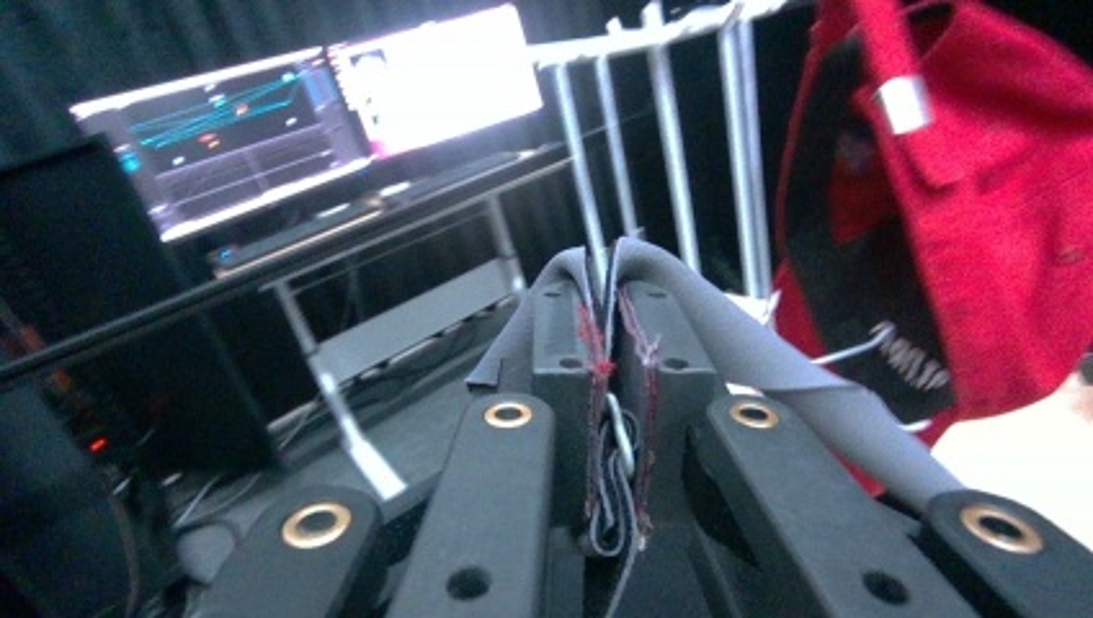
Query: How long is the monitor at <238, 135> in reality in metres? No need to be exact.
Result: 0.6m
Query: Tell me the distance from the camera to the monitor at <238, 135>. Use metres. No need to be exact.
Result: 1.5m
